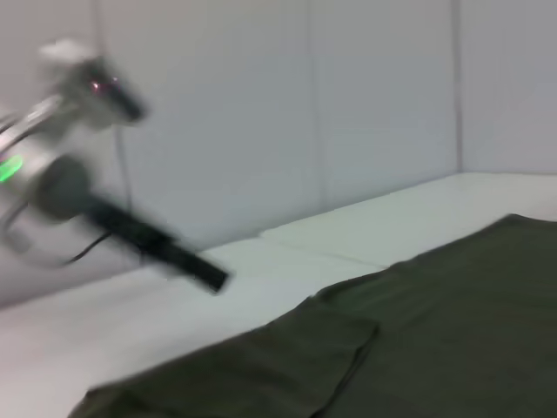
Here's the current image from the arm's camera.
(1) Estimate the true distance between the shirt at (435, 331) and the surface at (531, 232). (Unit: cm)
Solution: Somewhere around 34.8 cm.
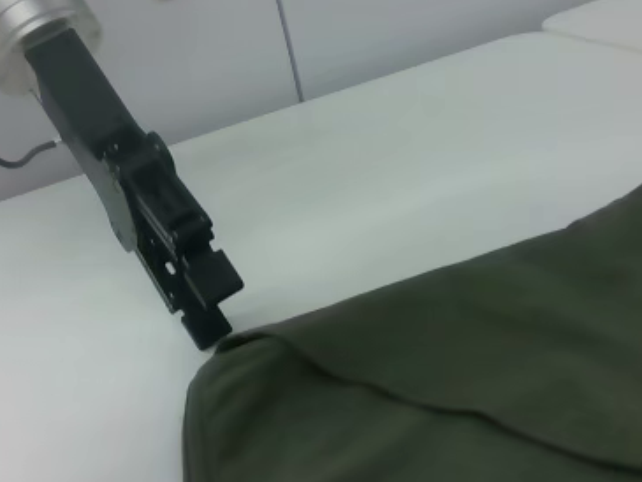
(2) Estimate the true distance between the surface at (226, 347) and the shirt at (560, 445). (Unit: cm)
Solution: Somewhere around 16.1 cm.
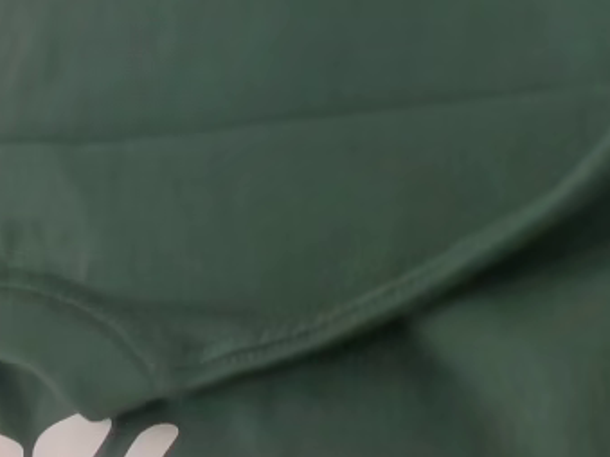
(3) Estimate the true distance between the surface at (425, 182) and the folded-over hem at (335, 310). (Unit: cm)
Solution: Somewhere around 4.1 cm.
